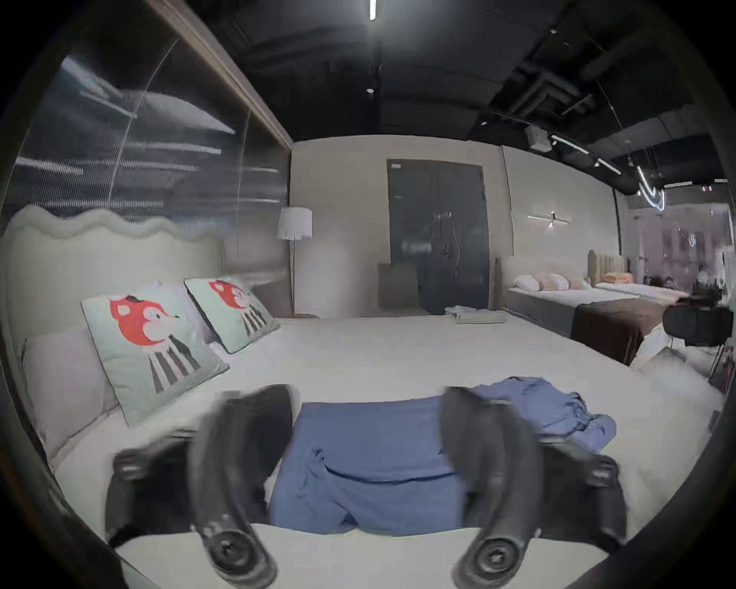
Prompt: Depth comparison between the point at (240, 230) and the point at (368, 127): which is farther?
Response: The point at (368, 127)

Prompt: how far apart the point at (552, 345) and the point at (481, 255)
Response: About 245 centimetres

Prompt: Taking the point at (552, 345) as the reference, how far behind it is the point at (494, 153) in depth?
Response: About 193 centimetres

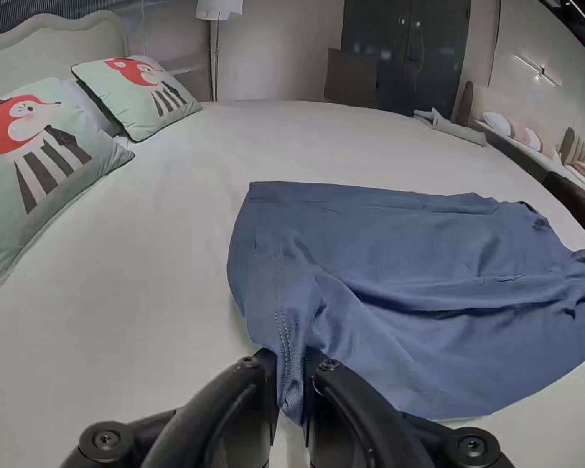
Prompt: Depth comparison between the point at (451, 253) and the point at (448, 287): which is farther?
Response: The point at (451, 253)

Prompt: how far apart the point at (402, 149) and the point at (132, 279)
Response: About 63 centimetres

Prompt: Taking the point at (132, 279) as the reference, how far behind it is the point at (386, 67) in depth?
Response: About 184 centimetres

